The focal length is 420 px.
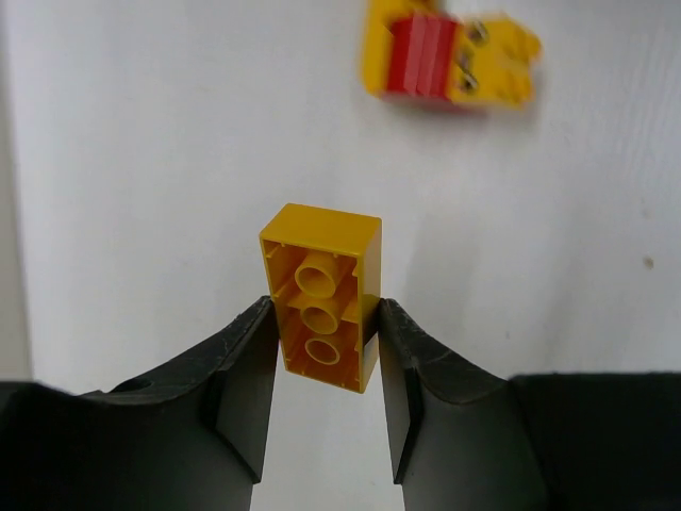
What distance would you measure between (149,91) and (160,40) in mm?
34

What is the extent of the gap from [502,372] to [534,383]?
0.229m

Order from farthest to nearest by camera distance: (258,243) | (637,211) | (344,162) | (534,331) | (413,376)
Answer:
(258,243) → (344,162) → (534,331) → (637,211) → (413,376)

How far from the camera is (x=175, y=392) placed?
0.069 metres

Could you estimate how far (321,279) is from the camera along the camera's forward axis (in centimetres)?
12.6

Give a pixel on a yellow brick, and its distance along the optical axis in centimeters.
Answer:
[319,303], 12.6 centimeters

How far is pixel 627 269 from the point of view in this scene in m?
0.207

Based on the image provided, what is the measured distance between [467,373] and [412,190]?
0.563 ft

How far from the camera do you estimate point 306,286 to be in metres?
0.124

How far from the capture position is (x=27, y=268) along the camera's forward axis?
15.48 inches

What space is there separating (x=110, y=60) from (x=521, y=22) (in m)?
0.279

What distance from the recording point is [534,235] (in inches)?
8.67

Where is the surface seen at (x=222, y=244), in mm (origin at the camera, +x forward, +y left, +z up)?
(299, 87, 12)

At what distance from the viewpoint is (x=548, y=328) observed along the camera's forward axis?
8.95 inches

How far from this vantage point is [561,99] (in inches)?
7.97

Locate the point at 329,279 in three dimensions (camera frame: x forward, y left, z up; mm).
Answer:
(125, 4, -5)

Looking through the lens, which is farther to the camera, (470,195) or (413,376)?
(470,195)

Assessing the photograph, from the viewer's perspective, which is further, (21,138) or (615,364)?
(21,138)
